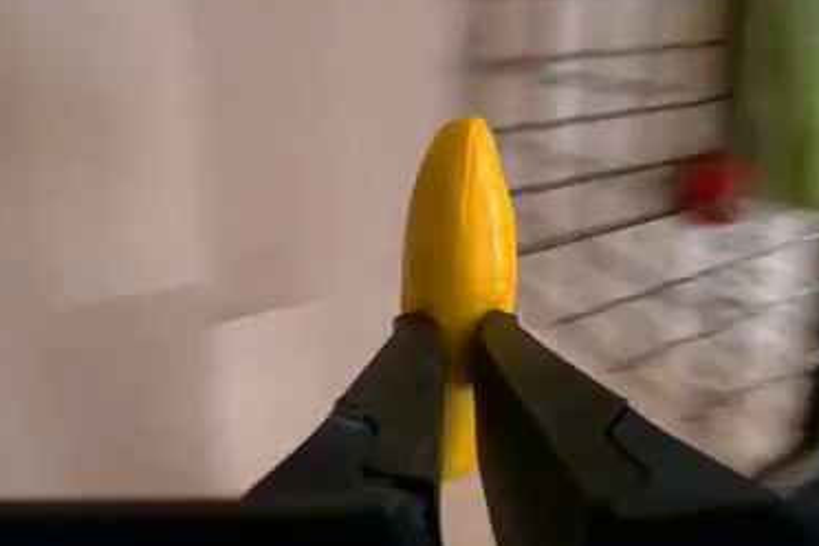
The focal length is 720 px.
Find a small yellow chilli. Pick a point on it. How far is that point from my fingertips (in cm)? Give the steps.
Where the fingertips would meet: pixel (449, 354), depth ≈ 10.9 cm
Small yellow chilli: pixel (461, 247), depth ≈ 10.4 cm
Forward = object depth - fingertip depth = 10.4 - 10.9 = -0.5 cm
Right of the fingertips ≈ 0.1 cm
Down from the fingertips ≈ -1.6 cm
Distance = sqrt(forward^2 + right^2 + down^2) = sqrt((-0.5)^2 + 0.1^2 + (-1.6)^2) = 1.7 cm
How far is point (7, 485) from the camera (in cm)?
20.8
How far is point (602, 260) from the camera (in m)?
0.316
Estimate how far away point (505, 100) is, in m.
0.269
